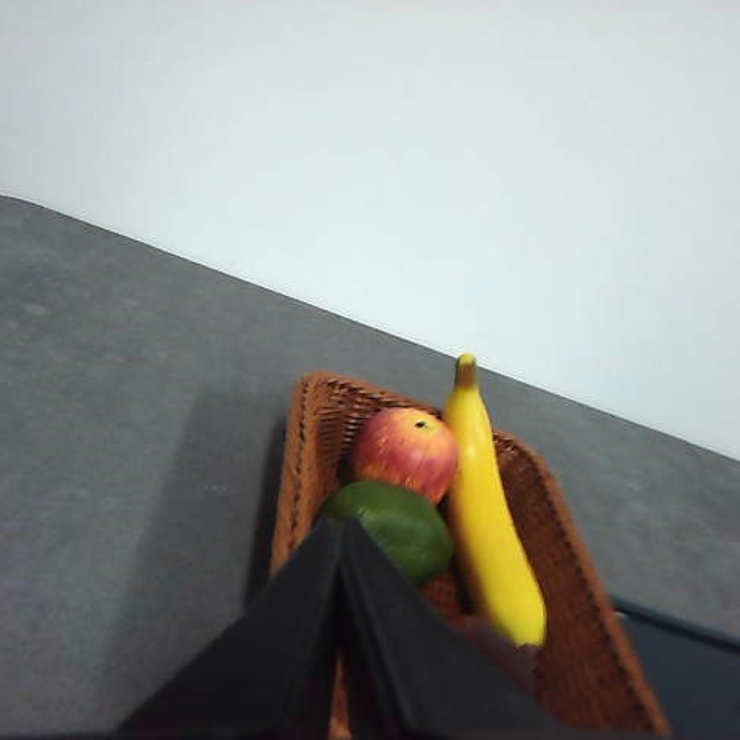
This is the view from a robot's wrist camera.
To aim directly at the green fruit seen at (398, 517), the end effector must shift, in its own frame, down.
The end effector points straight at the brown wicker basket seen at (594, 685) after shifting 12.9 cm to the right and 20.5 cm down.
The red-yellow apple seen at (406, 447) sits 31.2 cm from the gripper's fingertips.
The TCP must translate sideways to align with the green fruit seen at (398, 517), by 3.1 cm to the right.
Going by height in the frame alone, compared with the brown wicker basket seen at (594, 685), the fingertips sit higher.
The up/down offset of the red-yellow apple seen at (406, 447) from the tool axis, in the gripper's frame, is 12.5 cm down.
